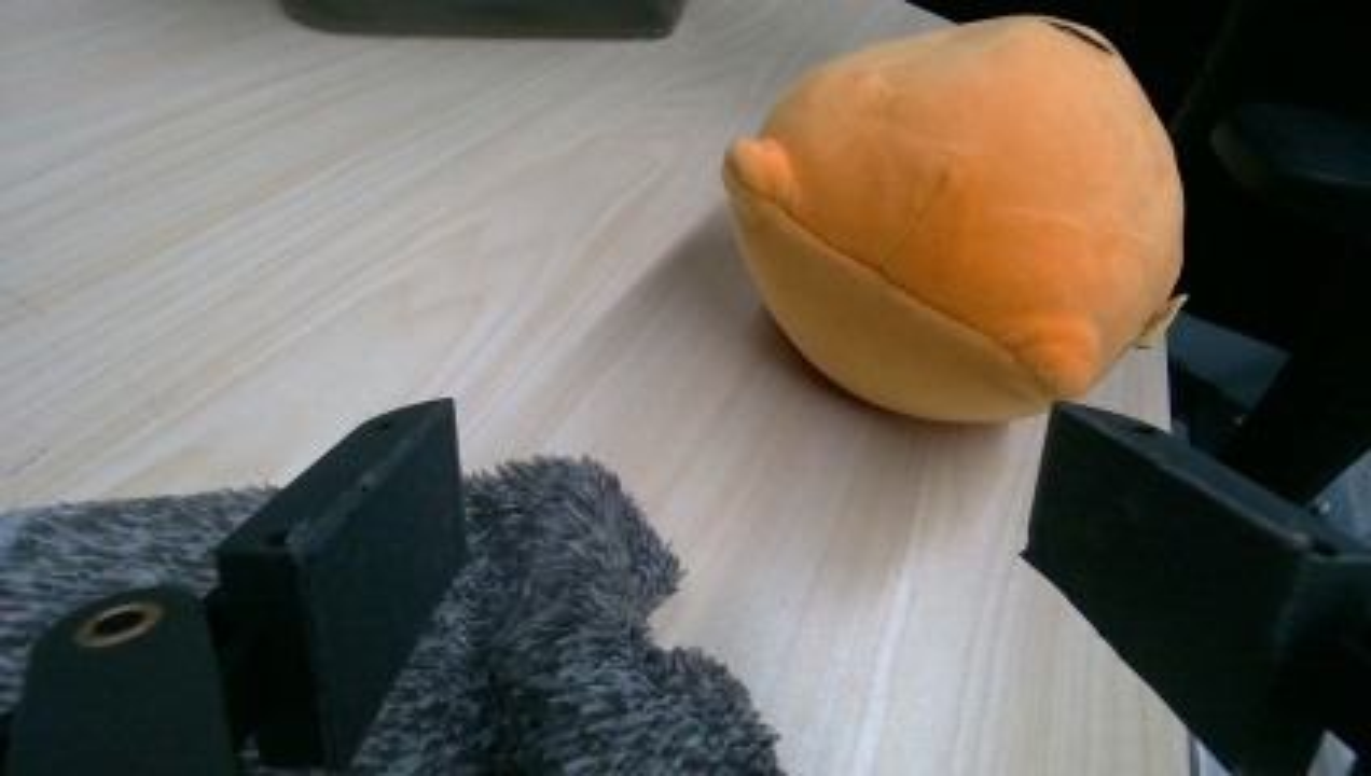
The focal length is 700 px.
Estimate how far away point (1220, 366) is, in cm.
141.8
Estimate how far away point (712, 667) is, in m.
0.124
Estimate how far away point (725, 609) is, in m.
0.177
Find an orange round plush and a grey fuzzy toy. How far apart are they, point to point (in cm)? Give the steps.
Orange round plush: pixel (955, 208), depth ≈ 16.7 cm
Grey fuzzy toy: pixel (551, 645), depth ≈ 11.8 cm
Difference across the image ≈ 12.2 cm
Depth difference = 16.7 - 11.8 = 4.9 cm
Straight-line distance = √(difference across the image² + depth difference²) = √(12.2² + 4.9²) = 13.1 cm
